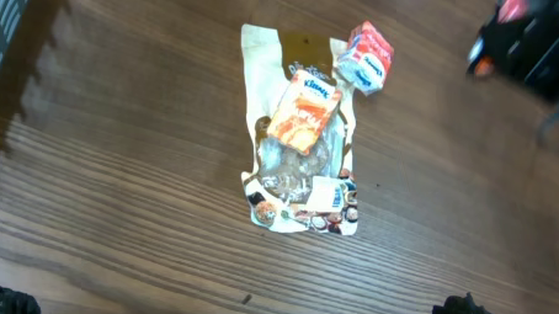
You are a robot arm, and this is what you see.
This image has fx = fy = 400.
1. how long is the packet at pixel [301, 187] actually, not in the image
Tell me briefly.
The longest side of the packet at pixel [301, 187] is approximately 9 inches.
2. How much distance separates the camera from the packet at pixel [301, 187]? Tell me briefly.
From the lens, the packet at pixel [301, 187] is about 17 inches away.
